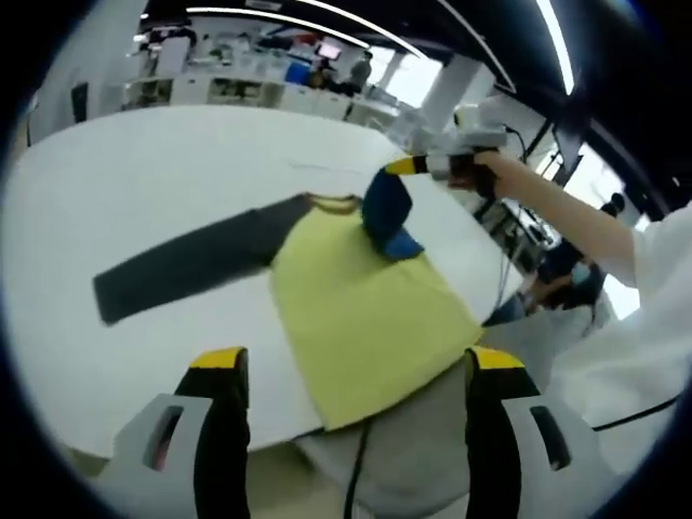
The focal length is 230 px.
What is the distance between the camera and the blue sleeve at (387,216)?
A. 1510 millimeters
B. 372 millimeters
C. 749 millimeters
B.
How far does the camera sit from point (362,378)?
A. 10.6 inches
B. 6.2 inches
A.
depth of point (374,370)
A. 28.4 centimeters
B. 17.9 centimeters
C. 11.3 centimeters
A.
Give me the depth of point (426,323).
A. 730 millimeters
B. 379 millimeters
B.
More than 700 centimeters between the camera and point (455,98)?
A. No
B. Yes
A.
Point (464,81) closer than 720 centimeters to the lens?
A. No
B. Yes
B.
